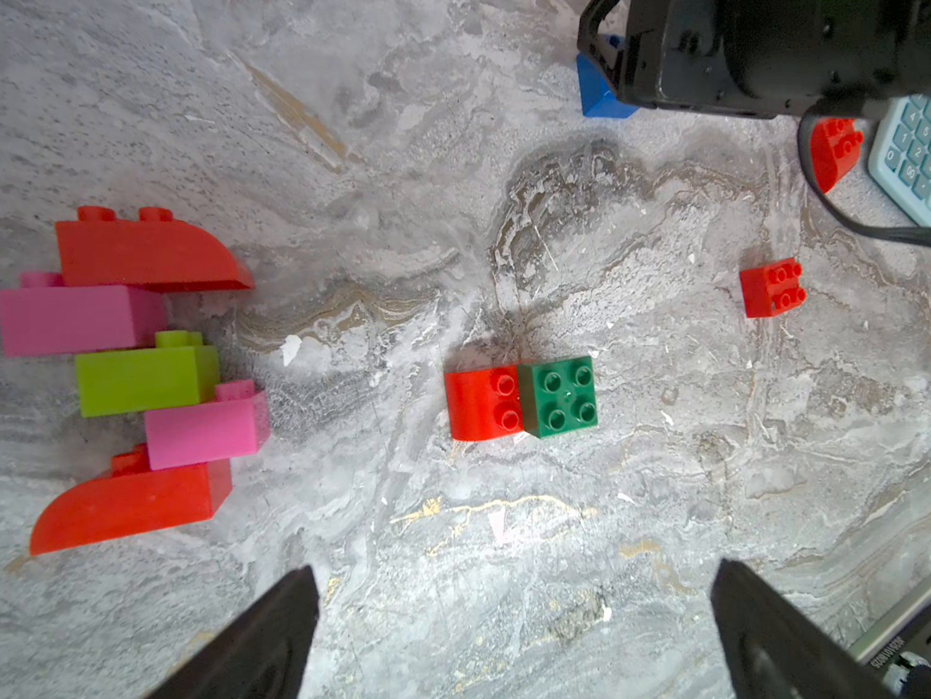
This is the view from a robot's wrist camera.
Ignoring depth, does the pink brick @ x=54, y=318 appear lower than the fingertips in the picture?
no
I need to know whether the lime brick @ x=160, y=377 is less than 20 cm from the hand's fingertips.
yes
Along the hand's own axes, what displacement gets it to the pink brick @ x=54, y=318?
14.5 cm to the left / 3.8 cm up / 5.7 cm forward
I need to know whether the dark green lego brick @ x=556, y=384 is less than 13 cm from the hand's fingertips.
yes
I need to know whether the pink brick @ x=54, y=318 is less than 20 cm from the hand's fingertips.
yes
